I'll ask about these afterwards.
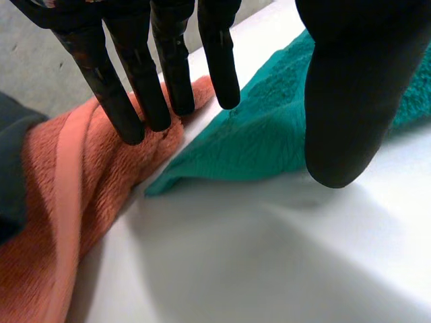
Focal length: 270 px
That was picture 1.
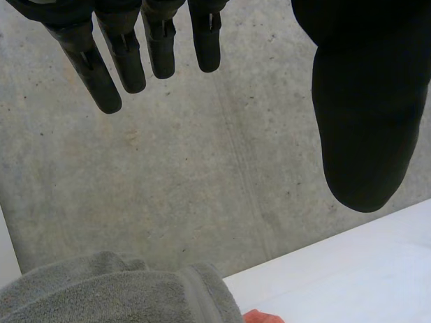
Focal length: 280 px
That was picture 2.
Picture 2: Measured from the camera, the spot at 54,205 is 0.632 meters away.
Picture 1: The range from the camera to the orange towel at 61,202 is 0.130 meters.
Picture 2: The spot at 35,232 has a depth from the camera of 0.622 meters.
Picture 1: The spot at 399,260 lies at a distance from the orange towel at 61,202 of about 0.143 meters.
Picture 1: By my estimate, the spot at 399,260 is 0.083 meters from the camera.
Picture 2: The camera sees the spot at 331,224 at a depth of 0.757 meters.
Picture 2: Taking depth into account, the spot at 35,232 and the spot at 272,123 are 0.639 meters apart.
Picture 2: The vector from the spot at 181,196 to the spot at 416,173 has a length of 0.698 meters.
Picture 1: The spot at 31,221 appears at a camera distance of 0.123 meters.
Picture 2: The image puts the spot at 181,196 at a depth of 0.686 meters.
